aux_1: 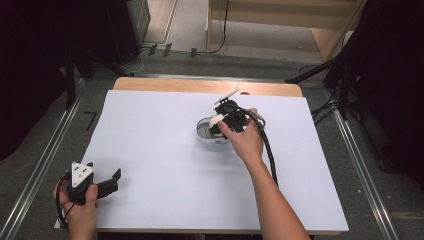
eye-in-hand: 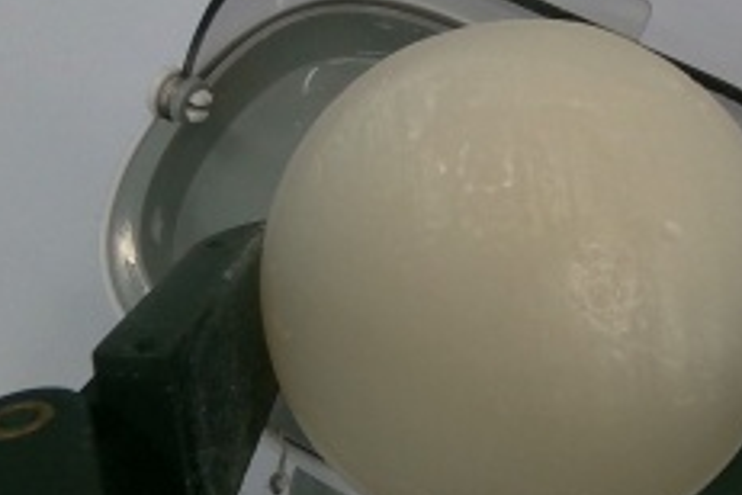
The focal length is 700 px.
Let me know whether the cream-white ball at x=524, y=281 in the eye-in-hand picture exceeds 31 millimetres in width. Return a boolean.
True
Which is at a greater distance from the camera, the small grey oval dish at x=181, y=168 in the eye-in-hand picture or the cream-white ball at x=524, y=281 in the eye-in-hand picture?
The small grey oval dish
